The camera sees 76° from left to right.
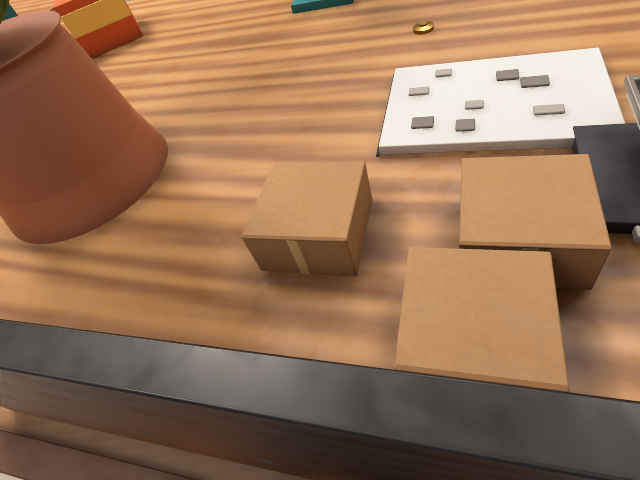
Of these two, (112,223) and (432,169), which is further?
(112,223)

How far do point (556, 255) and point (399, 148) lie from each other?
0.773 feet

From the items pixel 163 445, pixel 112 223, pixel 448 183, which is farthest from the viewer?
pixel 112 223

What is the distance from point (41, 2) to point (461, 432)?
1815mm

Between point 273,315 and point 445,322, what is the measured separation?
17.3cm

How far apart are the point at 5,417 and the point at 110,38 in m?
0.89

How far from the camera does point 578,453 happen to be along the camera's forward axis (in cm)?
14.3

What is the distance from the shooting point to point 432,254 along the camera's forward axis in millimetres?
333

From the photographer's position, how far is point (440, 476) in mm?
191

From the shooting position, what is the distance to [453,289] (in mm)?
308

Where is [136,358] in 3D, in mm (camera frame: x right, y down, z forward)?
(-94, 61, 212)

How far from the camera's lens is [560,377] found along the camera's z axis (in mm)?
253

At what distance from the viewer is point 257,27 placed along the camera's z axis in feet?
2.85

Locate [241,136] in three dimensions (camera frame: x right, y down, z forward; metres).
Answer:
(-0.117, -0.155, 0.616)

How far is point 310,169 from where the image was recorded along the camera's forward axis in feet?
1.43

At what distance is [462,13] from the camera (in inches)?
27.43

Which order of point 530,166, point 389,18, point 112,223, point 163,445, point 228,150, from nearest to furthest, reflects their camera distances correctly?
point 163,445 → point 530,166 → point 112,223 → point 228,150 → point 389,18

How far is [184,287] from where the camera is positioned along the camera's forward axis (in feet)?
1.48

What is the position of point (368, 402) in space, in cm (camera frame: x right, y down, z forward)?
(2.0, 6.7, 17.1)

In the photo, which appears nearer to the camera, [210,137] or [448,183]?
[448,183]

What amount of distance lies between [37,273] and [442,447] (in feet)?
1.81

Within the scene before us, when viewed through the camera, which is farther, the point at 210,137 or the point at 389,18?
the point at 389,18

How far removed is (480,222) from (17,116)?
501 mm
